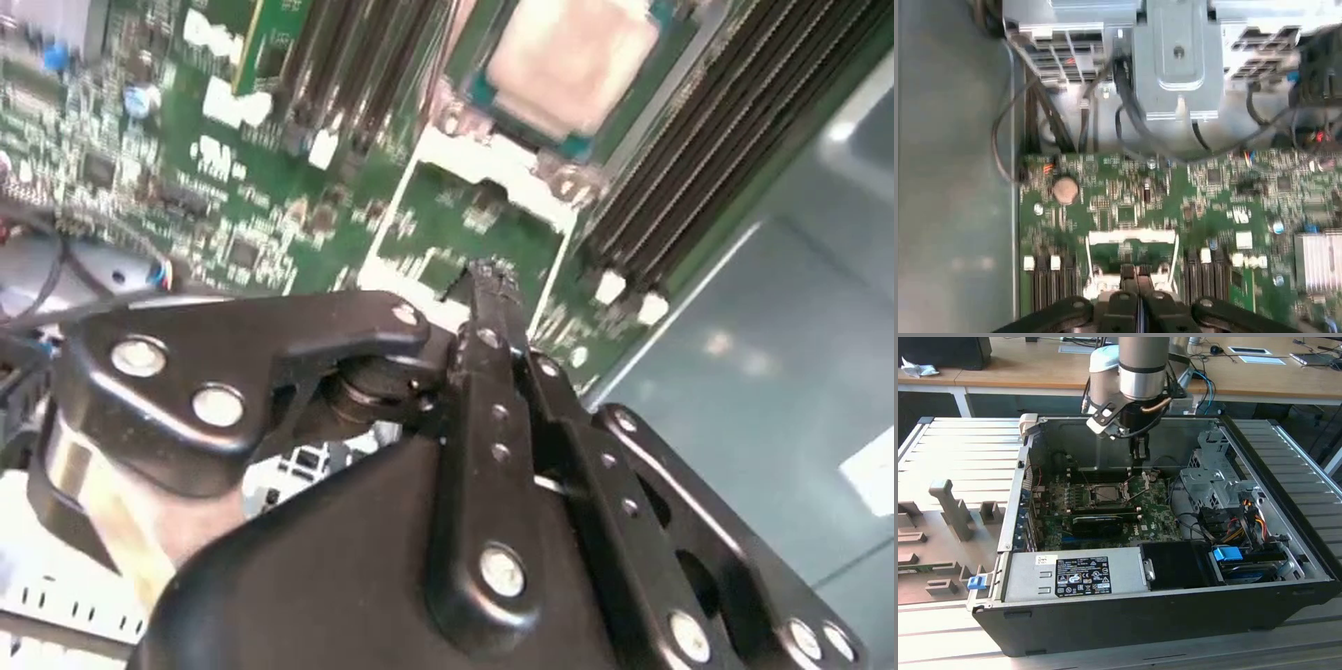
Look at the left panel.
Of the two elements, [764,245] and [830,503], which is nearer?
[764,245]

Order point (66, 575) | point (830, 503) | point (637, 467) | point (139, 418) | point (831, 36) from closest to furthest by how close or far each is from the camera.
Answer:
point (139, 418), point (637, 467), point (831, 36), point (66, 575), point (830, 503)

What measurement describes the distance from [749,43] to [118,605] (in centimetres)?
30.7

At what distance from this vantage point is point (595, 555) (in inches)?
3.06

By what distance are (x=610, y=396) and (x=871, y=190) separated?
0.120 m

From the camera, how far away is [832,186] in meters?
0.177

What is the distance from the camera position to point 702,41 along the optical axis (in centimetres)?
17.4

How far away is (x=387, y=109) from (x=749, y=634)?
0.571 feet

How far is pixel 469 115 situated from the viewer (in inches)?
7.28

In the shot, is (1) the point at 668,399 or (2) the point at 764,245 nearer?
(2) the point at 764,245

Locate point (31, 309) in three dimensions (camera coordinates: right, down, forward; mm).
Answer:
(-168, -10, 223)

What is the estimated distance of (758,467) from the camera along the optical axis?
0.282 meters

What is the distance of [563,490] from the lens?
9.2cm

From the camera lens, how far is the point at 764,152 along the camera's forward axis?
0.636ft

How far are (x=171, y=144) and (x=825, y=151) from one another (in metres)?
0.228

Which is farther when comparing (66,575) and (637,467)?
(66,575)

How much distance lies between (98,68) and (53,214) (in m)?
0.062

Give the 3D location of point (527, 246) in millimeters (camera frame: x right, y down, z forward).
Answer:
(32, -34, 217)

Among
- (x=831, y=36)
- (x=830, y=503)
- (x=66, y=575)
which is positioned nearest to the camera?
(x=831, y=36)

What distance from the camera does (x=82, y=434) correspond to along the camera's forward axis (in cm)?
6.6

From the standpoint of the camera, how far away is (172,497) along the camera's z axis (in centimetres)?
6.6

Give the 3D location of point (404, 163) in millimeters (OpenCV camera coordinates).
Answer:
(-14, -61, 200)

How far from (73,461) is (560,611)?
6.4 cm
